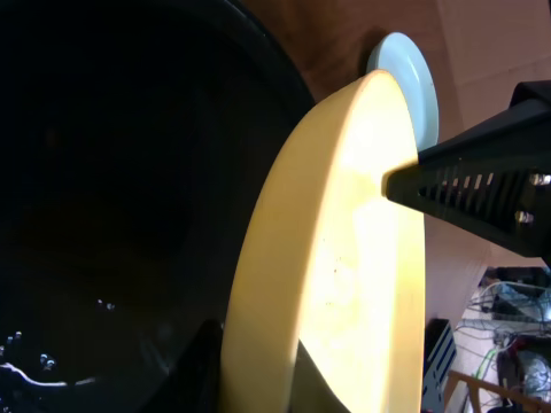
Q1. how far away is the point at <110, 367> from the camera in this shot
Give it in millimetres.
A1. Roughly 218 millimetres

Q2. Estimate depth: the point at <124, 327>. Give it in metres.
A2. Roughly 0.23 metres

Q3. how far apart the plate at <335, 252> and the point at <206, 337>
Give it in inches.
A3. Roughly 4 inches

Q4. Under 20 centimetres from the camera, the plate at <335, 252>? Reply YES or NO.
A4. YES

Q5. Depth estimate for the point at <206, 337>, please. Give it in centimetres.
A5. Roughly 8 centimetres

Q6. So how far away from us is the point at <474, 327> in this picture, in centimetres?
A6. Roughly 320 centimetres

